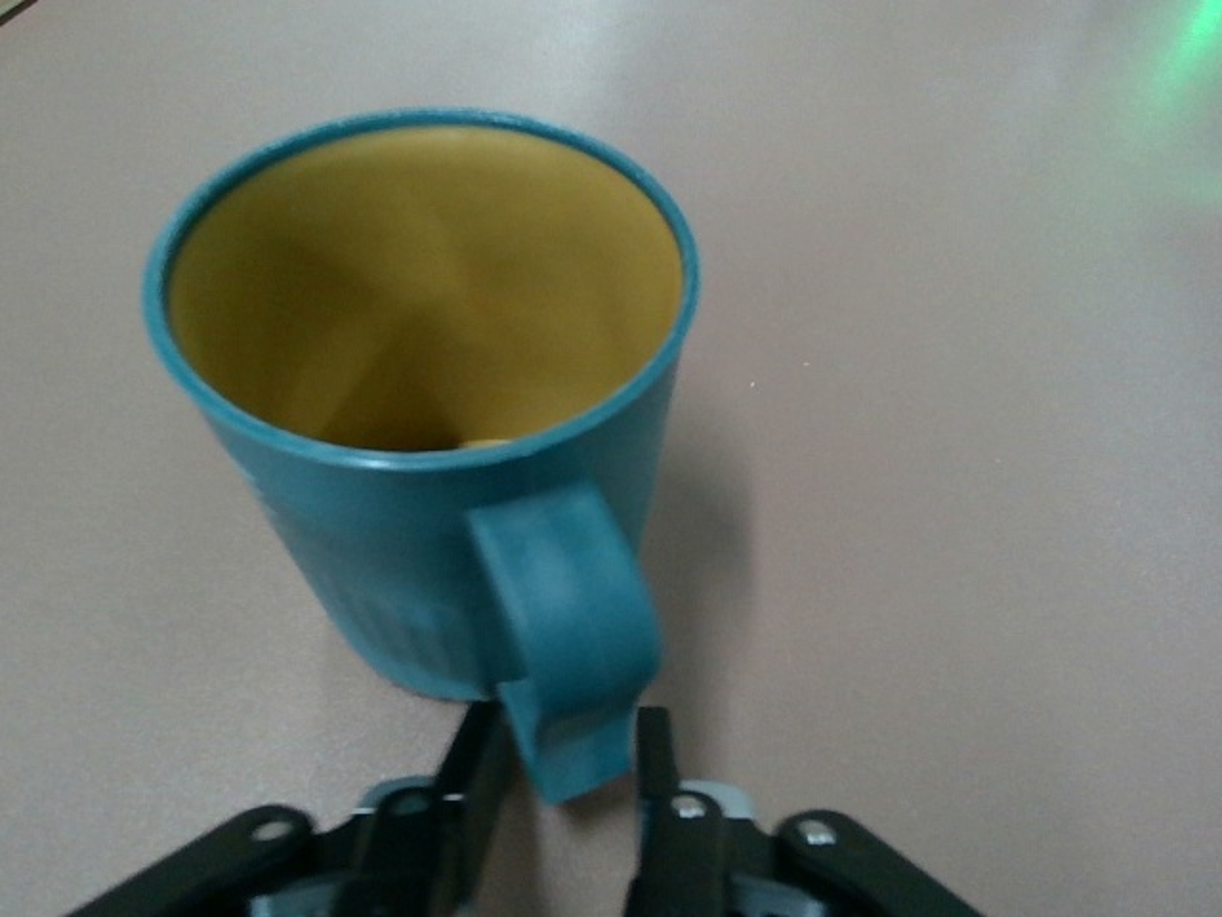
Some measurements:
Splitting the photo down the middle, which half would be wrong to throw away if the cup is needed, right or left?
left
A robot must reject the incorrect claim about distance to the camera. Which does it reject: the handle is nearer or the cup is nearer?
the cup is nearer
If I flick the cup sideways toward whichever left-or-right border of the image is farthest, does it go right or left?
right
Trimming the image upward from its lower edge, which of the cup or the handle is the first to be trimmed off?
the handle
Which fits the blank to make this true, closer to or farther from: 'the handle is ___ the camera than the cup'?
closer to
